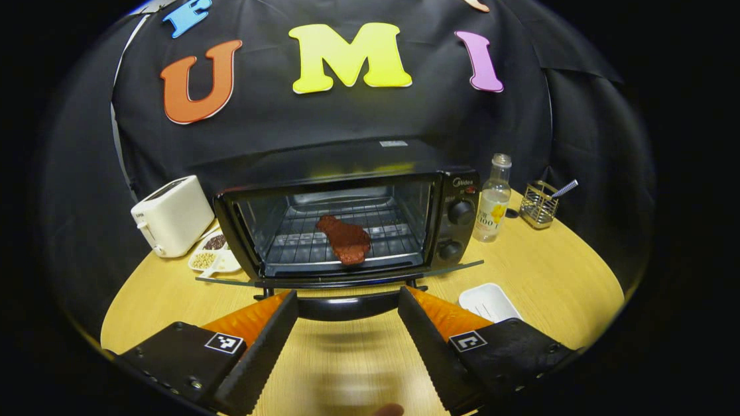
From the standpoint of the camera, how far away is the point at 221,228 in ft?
0.72

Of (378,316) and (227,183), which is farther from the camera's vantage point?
(227,183)

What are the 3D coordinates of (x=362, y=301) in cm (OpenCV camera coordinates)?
(-0.4, 7.7, 14.1)

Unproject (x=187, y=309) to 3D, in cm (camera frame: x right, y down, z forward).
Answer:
(-29.8, 20.0, 21.5)

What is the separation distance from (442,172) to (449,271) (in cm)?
18.6

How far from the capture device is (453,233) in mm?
257

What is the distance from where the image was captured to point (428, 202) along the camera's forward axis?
25.1cm

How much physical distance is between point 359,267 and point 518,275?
27.1 centimetres

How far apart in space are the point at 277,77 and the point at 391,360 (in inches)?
27.27

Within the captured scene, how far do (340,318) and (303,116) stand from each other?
519 mm

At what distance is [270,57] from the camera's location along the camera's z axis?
0.39m

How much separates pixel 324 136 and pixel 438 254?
1.382 ft

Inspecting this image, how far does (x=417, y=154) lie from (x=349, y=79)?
0.37 m

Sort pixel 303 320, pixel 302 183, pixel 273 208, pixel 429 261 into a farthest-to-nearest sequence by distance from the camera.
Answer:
1. pixel 273 208
2. pixel 429 261
3. pixel 303 320
4. pixel 302 183

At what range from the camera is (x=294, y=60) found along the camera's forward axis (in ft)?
1.35

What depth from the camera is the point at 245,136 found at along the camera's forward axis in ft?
1.51

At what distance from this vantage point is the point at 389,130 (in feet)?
1.75

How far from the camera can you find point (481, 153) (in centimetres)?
60.3

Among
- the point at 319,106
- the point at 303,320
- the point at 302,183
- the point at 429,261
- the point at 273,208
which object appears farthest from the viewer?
the point at 319,106

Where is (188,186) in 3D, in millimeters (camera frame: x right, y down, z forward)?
(-431, -56, 368)

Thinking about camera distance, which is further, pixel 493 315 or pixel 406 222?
pixel 406 222

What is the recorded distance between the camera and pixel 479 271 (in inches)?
12.00
